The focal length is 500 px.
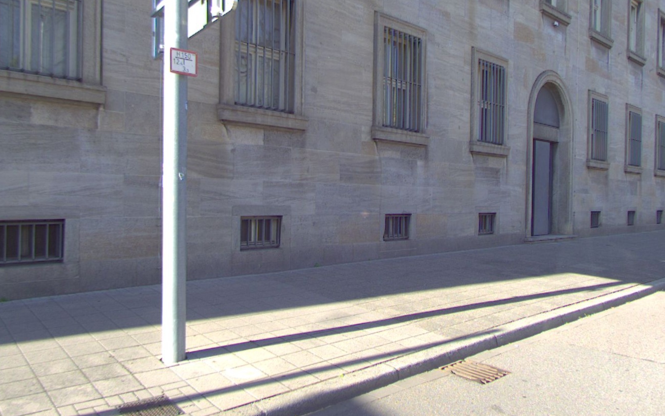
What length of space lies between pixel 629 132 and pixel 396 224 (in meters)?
12.8

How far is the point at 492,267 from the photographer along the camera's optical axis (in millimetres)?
9419

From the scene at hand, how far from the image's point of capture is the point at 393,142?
33.3 ft

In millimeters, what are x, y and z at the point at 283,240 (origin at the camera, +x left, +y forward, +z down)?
(830, 8470, 515)

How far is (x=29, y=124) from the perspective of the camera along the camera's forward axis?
19.4 feet

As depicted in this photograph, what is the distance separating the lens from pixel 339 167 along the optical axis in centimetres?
925

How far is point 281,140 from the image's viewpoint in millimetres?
8374

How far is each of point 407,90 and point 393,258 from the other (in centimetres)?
332

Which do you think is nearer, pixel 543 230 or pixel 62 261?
pixel 62 261

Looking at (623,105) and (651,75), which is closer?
(623,105)

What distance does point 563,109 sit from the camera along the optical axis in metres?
15.6

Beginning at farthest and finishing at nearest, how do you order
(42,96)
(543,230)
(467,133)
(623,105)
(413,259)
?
(623,105) > (543,230) > (467,133) > (413,259) > (42,96)

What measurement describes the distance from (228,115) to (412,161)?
4.45 m

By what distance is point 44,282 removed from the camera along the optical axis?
19.8ft

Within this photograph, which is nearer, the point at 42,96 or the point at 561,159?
the point at 42,96

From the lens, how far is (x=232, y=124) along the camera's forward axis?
7.74 metres

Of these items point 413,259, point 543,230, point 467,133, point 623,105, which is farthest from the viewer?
point 623,105

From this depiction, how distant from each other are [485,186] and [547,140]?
397cm

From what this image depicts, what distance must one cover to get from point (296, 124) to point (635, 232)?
14.9 m

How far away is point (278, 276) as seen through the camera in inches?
305

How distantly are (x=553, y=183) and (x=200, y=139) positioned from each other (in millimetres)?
12162

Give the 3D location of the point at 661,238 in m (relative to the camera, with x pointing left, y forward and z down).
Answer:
(-10.40, 16.22, 0.94)

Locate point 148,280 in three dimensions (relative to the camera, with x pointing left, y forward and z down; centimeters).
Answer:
(254, 691, 96)
